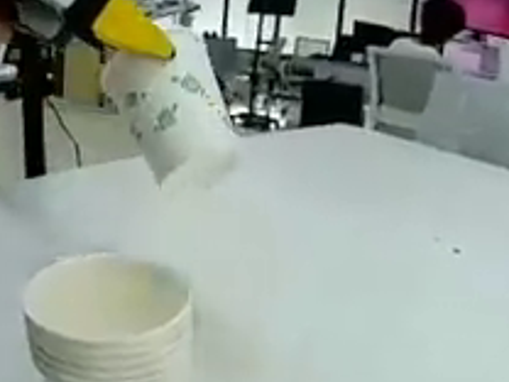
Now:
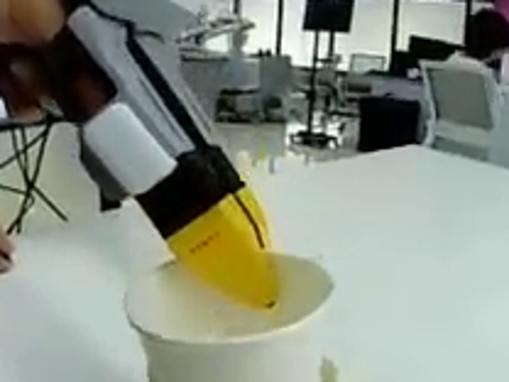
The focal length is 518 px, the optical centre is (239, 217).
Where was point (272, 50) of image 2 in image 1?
[218, 32]
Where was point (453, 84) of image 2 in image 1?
[398, 70]
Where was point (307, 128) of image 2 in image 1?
[249, 110]
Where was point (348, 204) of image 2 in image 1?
[272, 176]
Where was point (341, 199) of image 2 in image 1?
[265, 172]
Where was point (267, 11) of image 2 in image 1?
out of view
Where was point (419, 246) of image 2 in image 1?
[337, 215]
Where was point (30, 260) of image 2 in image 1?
out of view
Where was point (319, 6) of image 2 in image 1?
out of view
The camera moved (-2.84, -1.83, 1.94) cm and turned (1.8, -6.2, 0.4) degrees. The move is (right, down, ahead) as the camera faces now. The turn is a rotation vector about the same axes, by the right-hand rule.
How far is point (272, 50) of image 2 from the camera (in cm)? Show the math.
Match in image 1: (218, 32)
Lens distortion: too large to triangulate
Depth ≈ 500.7 cm
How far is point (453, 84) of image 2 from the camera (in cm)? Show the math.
Match in image 1: (398, 70)
Lens distortion: too large to triangulate
Depth ≈ 206.5 cm
